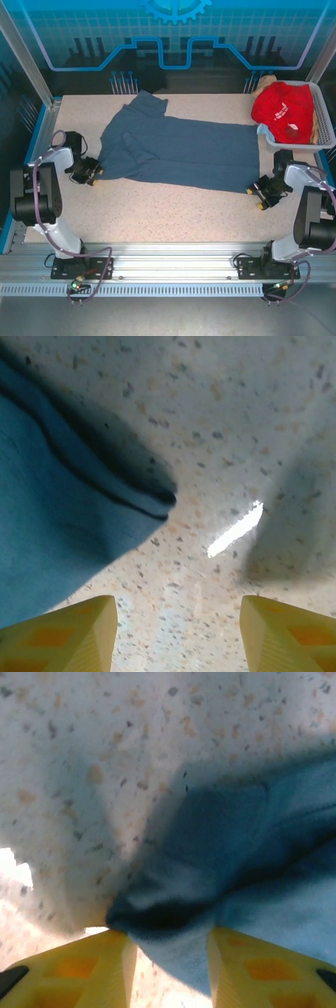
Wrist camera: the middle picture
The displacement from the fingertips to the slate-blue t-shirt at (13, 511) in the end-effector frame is 5.8cm left, 2.8cm up and 1.7cm forward.
